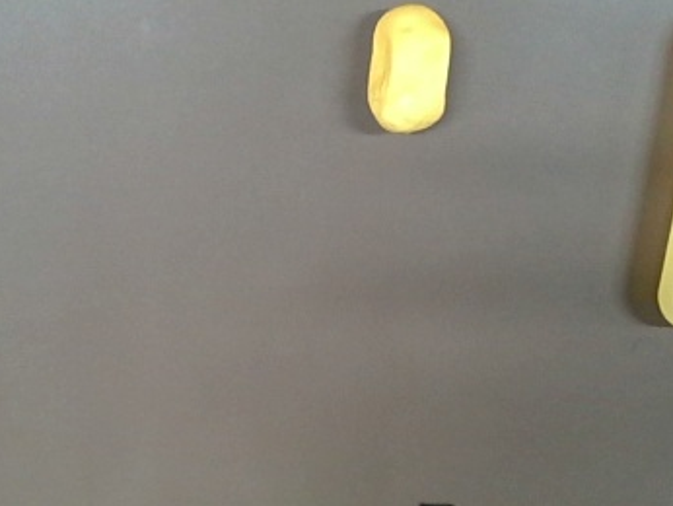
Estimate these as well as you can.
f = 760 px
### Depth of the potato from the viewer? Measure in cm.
55.2

